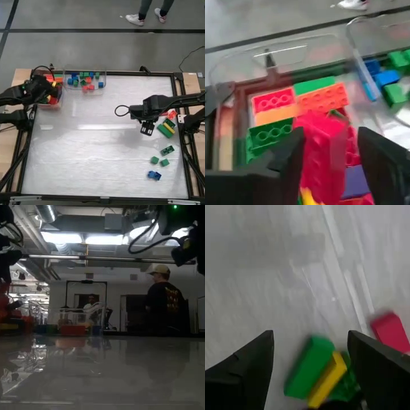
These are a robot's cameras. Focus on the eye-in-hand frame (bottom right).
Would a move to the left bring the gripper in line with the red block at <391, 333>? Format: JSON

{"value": false}

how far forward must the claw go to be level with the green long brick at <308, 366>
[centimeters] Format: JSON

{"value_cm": 9.1}

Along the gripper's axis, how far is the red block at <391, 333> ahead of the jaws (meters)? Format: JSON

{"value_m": 0.097}

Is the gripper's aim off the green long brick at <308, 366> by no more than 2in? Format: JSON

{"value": false}

